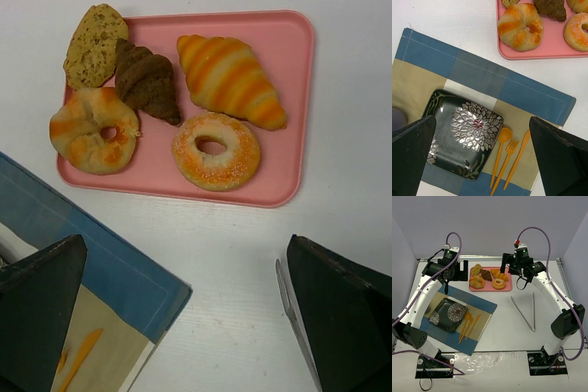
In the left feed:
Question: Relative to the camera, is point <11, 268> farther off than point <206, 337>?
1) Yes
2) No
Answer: 2) No

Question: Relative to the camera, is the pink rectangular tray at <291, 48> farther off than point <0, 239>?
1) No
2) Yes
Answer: 1) No

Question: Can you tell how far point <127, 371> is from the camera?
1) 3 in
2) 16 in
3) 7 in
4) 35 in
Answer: 2) 16 in

